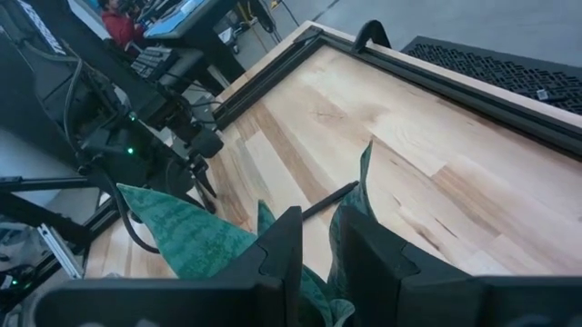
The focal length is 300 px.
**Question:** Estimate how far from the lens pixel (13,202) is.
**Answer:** 23.5 inches

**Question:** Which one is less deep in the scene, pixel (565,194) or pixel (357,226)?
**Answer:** Pixel (357,226)

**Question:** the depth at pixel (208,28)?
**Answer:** 39.4 inches

